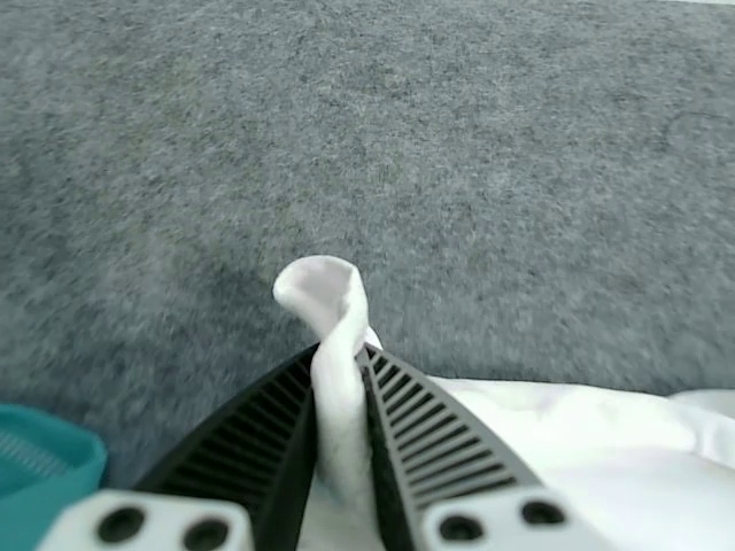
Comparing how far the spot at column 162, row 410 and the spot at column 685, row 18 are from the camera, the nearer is the spot at column 162, row 410.
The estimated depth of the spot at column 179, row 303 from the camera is seven inches.
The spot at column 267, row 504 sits three inches from the camera.
